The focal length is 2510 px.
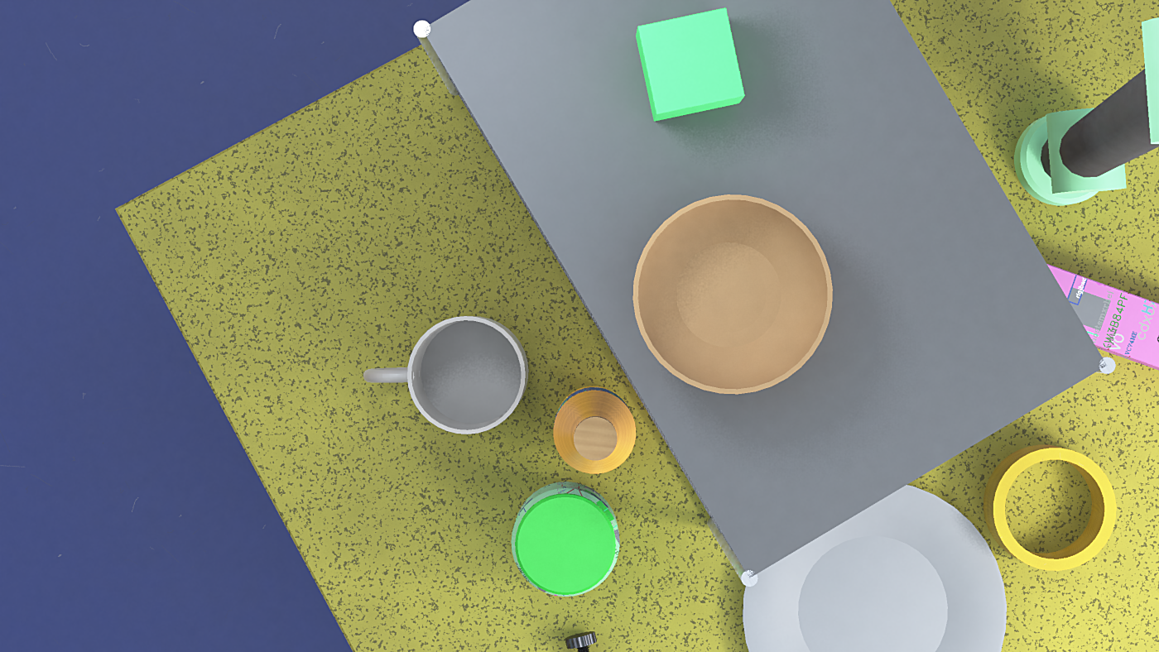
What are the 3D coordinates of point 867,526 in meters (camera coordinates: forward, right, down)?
(1.951, 0.223, 0.156)

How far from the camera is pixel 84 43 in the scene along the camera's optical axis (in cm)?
264.4

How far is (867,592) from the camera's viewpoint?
195.4cm

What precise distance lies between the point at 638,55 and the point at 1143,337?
57.1 centimetres

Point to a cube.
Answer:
(690,64)

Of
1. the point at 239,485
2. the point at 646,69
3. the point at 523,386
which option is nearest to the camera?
the point at 646,69

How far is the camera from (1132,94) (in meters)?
1.348

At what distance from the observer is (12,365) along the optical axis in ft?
8.681

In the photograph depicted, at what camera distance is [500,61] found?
1.546 meters

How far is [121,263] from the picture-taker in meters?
2.645

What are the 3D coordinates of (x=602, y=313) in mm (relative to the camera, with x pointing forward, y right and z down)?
(1547, 14, -8)

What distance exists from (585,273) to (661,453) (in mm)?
436

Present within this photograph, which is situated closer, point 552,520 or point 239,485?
point 552,520

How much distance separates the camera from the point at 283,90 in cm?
264.5

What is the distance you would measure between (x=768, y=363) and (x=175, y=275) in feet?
2.008

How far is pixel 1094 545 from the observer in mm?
1910

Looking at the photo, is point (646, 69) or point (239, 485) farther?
point (239, 485)

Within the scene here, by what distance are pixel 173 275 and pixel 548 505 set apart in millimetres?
354
